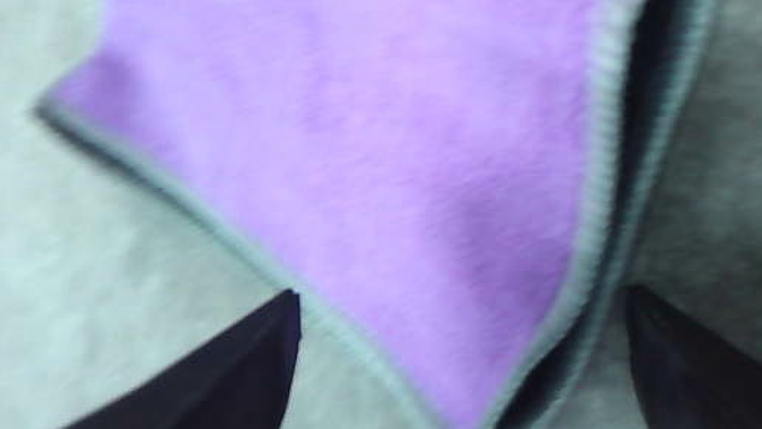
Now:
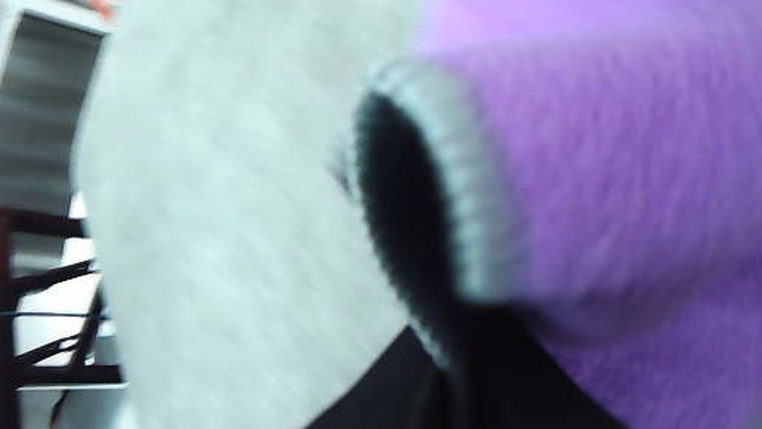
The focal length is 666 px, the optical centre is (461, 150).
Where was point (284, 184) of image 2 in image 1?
[49, 163]
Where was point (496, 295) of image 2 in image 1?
moved
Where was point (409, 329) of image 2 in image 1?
on the gripper
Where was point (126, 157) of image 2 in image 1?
out of view
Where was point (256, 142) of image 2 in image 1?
[25, 137]
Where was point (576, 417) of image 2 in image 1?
on the gripper
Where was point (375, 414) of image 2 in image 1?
on the gripper
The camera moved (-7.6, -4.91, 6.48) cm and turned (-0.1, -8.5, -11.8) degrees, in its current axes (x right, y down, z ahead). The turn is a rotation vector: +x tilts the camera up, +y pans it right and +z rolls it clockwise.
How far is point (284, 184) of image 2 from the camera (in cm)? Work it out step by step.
Match in image 1: (49, 163)
Lens distortion: small
Corrected for the turn = (49, 163) rotated by (0.1, 8.5, 11.8) degrees = (180, 92)
Disparity in x = 180 - 284 = -104 px
Pixels from centre = 180 - 461 = -281 px
Depth = (focal length * move right - pixels from centre * move ahead) / disparity = (666 * (-7.6) - (-281) * 6.48) / (-104) = (-5061.6 - (-1820.88)) / (-104) = -3240.72 / (-104) = 31.2 cm
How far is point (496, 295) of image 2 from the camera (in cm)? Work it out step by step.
Match in image 1: it moved, so can't triangulate
Estimated depth: about 9.7 cm
